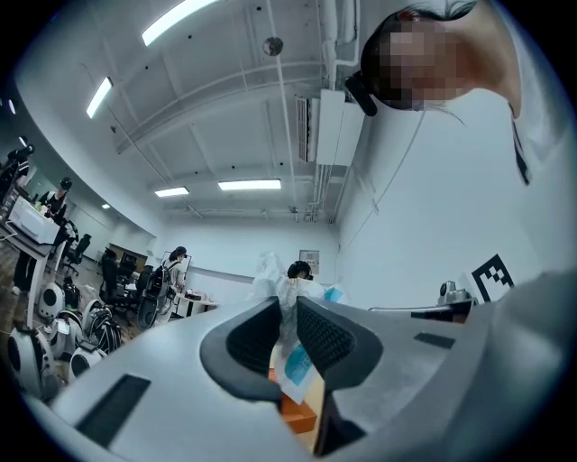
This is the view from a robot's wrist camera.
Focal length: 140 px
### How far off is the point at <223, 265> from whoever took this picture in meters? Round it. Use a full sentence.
Seen from the camera, the point at <223, 265> lies at a depth of 3.2 metres.

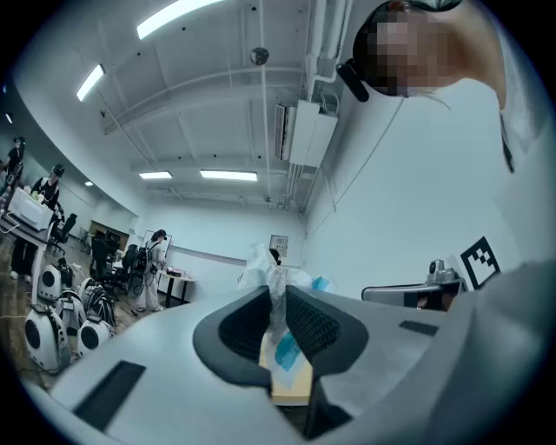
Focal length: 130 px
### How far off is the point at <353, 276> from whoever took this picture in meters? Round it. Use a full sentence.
Seen from the camera, the point at <353, 276> lies at a depth of 1.1 metres.

